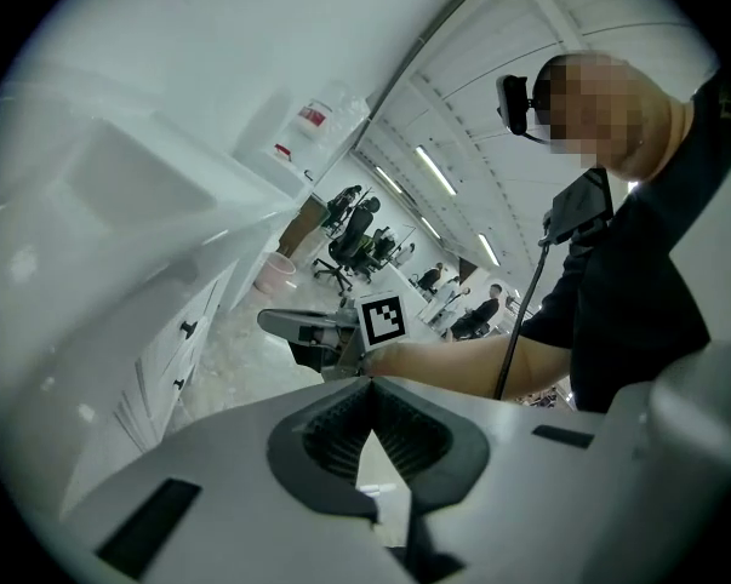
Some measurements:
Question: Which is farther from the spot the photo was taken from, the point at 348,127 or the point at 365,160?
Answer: point at 365,160

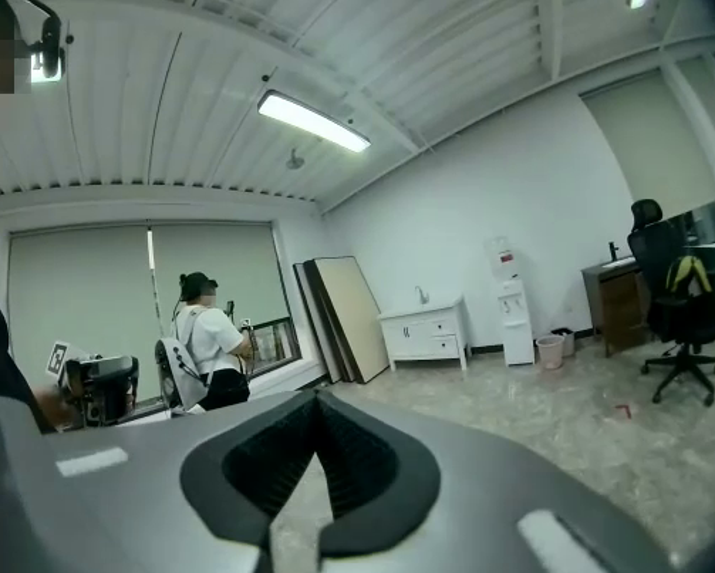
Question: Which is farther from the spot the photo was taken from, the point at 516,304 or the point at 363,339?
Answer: point at 363,339

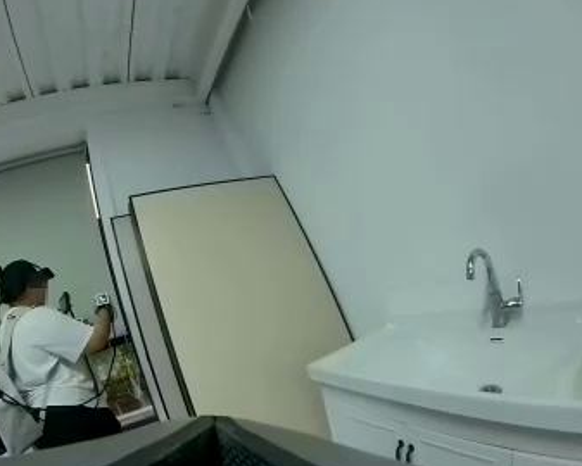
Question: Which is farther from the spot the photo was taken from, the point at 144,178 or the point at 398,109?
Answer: point at 144,178

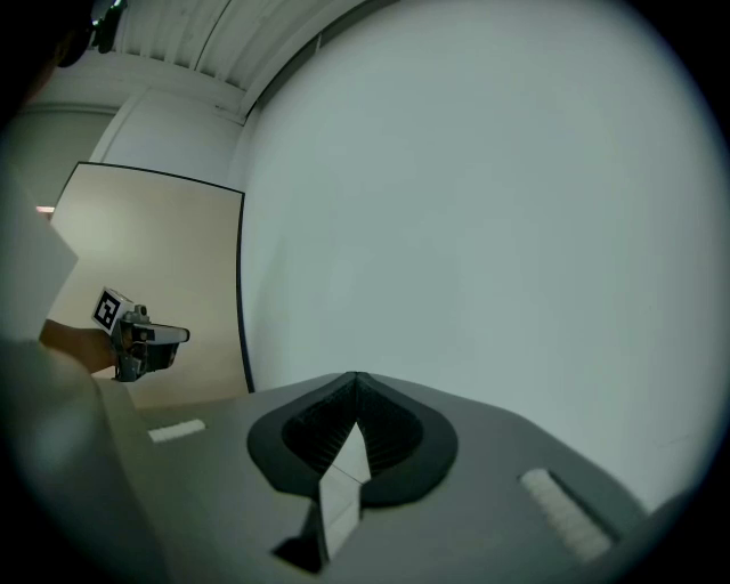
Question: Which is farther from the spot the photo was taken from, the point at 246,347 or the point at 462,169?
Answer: point at 246,347

